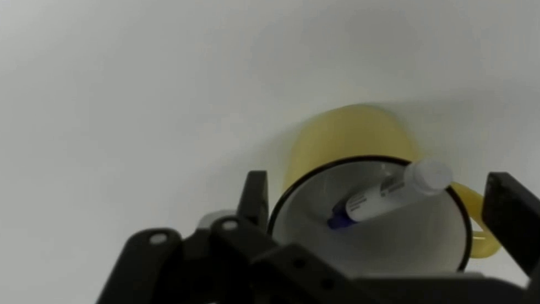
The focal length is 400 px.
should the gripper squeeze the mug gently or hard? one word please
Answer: gently
What distance separates the spot at (304, 102) from the camera, in cm?
Answer: 25.0 cm.
The spot at (12, 254) or the spot at (522, 102), farther from camera?
Answer: The spot at (12, 254).
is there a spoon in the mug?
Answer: no, there isn't a spoon in it.
Camera-to-spot at (388, 82) range, in cm?
Answer: 23.9 cm.
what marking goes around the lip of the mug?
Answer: there's a thin black band around the lip.
What's the difference between how far the spot at (453, 9) is and how far the marker at (383, 200) is from the camera, in cm?
Answer: 3.4 cm.
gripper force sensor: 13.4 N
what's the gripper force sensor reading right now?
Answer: the gripper force sensor reads 13.4 N.
